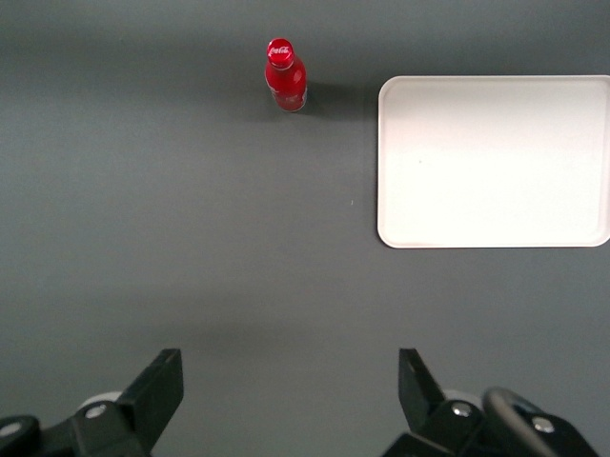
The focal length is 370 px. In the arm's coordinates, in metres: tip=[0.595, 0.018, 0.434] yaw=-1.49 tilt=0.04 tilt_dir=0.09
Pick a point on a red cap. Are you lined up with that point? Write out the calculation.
Red cap: pixel (280, 54)
Where the gripper would land: (305, 239)
Error right in the image ~ -0.018 m
Error up in the image ~ 0.221 m
Image right, in the arm's axes = (cos(yaw), sin(yaw)) = (cos(-1.49), sin(-1.49)) = (0.081, -0.997)
Image up, in the arm's axes = (-sin(yaw), cos(yaw)) = (0.997, 0.081)
Move = error right * image right + error up * image up = -0.018 * (0.081, -0.997) + 0.221 * (0.997, 0.081) = (0.219, 0.036) m
Target = tip + move = (0.595, 0.018) + (0.219, 0.036) = (0.814, 0.054) m
Distance to move = sqrt(0.219**2 + 0.036**2) = 0.222 m
Lined up (within 0.02 m)? 0.222 >= 0.02, so no
